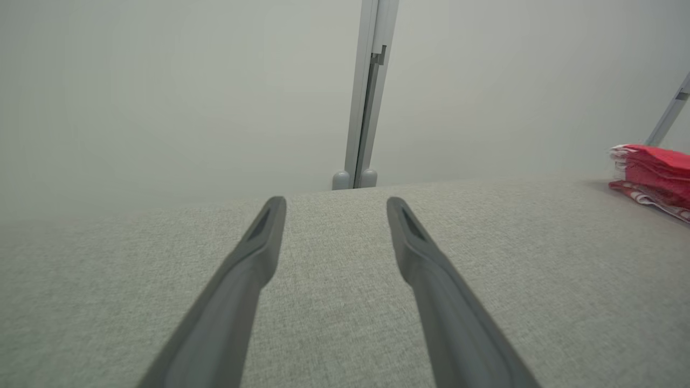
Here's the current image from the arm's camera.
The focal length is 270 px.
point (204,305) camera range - 6.0 centimeters
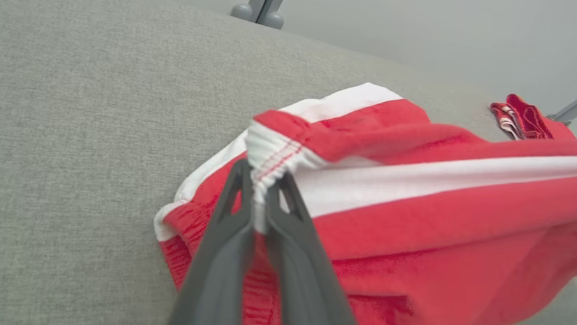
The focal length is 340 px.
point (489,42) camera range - 84.7 centimeters
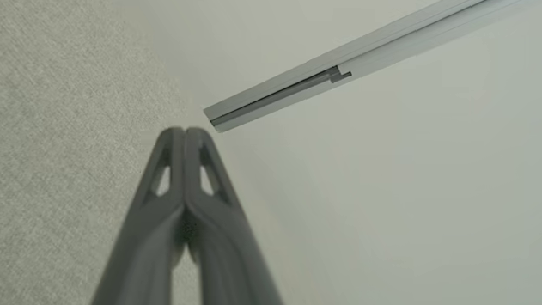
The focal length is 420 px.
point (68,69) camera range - 24.9 centimeters
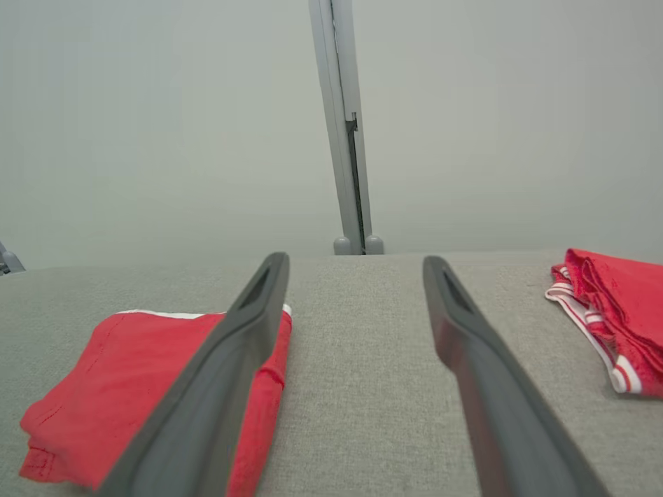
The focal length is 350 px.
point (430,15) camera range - 53.2 centimeters
